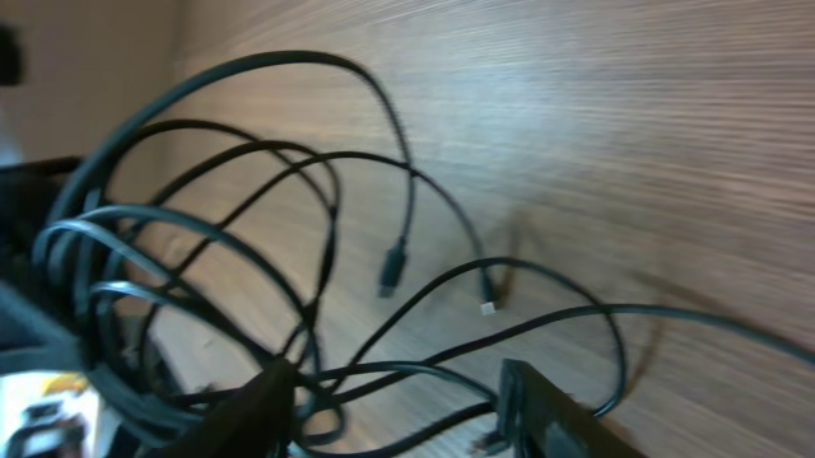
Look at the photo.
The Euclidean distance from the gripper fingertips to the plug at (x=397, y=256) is 8.2 inches.
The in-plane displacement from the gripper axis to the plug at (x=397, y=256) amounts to 0.2 inches left and 2.9 inches down.
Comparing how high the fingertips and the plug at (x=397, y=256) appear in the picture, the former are lower.
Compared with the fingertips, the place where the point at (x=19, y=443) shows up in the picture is lower.
